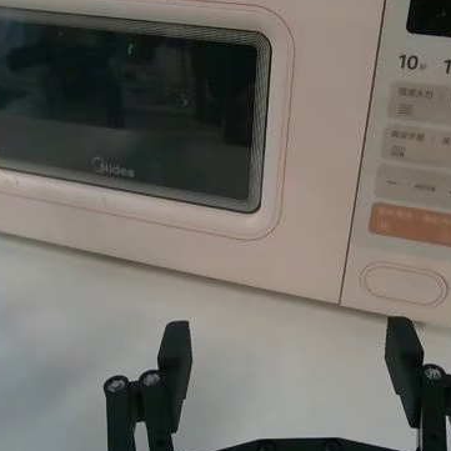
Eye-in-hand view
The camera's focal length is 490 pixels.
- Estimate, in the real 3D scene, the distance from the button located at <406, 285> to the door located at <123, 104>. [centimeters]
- 22.7 centimeters
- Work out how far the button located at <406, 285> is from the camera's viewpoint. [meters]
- 0.330 meters
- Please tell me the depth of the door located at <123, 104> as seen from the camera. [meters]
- 0.335 meters
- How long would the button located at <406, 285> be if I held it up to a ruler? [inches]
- 2.2 inches
